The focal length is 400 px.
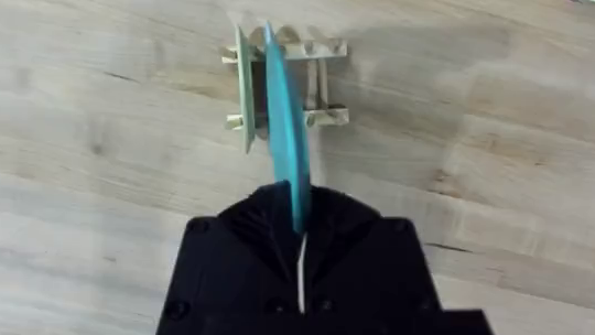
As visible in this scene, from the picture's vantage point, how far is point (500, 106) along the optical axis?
0.422m

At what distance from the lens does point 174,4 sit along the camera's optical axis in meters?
0.412

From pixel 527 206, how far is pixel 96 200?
18.93 inches

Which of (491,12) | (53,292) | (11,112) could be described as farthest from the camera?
(53,292)

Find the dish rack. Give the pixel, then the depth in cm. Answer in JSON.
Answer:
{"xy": [325, 50], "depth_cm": 40.1}

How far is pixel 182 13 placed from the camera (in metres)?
0.414

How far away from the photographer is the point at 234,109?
17.02 inches

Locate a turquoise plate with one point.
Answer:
[282, 117]

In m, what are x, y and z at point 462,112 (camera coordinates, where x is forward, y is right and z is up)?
(0.425, 0.173, 0.058)

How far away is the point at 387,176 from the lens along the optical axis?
1.448 feet

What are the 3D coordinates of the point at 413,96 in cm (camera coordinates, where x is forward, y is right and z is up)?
(42.3, 12.2, 7.5)

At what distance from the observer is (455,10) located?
0.404 m

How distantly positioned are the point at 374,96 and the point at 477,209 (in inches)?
6.74

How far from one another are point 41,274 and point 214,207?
0.228 m

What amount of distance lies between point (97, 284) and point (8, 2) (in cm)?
32.4

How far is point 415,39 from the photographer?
0.411 meters

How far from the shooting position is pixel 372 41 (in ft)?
1.355

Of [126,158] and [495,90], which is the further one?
[126,158]

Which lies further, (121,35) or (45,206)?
(45,206)
